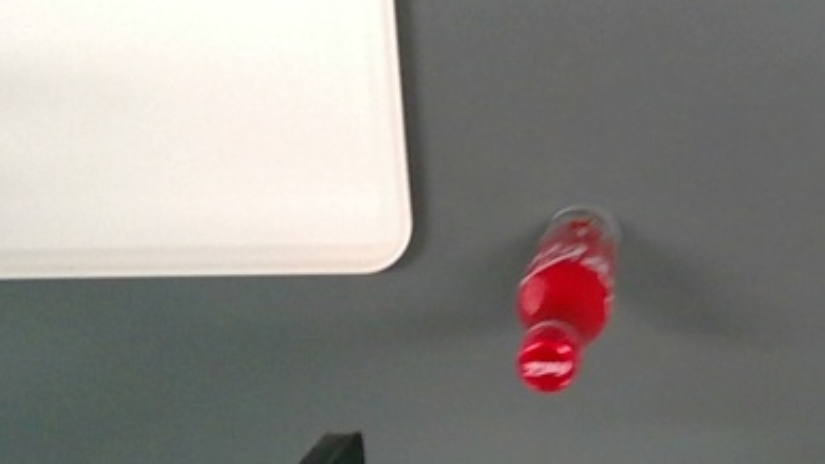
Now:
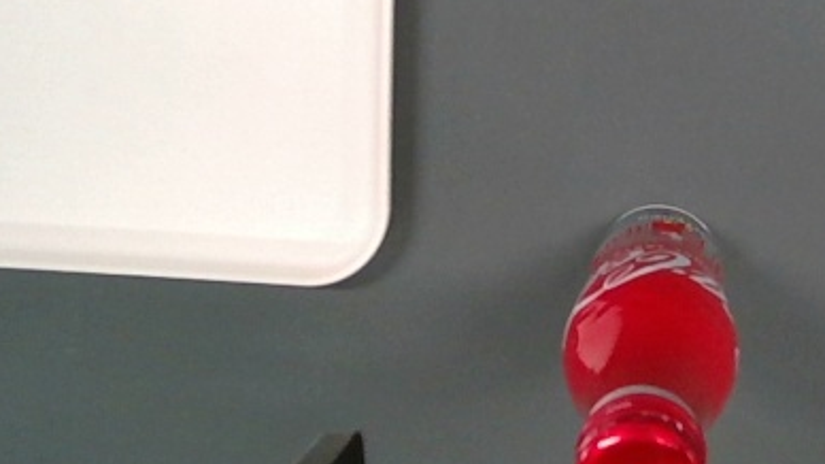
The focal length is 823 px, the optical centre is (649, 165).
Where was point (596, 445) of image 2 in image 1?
[525, 350]
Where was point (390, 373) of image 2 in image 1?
[422, 320]
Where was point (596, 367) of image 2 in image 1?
[531, 312]
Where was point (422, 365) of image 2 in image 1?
[441, 313]
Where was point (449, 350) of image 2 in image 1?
[457, 303]
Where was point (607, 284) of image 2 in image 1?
[539, 266]
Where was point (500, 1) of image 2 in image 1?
[467, 90]
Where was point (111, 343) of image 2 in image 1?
[249, 314]
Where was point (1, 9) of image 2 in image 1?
[161, 119]
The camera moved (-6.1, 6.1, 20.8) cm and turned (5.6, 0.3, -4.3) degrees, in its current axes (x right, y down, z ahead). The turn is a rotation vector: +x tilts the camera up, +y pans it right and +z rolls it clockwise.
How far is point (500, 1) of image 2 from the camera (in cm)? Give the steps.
Match in image 1: (467, 90)
Lens distortion: small
Corrected for the turn = (467, 90) rotated by (-5.6, -0.3, 4.3) degrees = (466, 157)
Parallax in y = 157 − 1 = 156 px
Pixels from centre = 157 − 165 = -8 px
Depth = (focal length × move down − pixels from centre × move ahead) / parallax = (823 × 6.1 − (-8) × 20.8) / 156 = (5020.3 − (-166.4)) / 156 = 5186.7 / 156 = 33.2 cm
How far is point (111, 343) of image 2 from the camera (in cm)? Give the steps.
Match in image 1: (249, 314)
Lens distortion: small
Corrected for the turn = (249, 314) rotated by (-5.6, -0.3, 4.3) degrees = (222, 368)
Parallax in x = 222 − 111 = 111 px
Pixels from centre = 222 − 649 = -427 px
Depth = (focal length × move right − pixels from centre × move ahead) / parallax = (823 × (-6.1) − (-427) × 20.8) / 111 = (-5020.3 − (-8881.6)) / 111 = 3861.3 / 111 = 34.8 cm
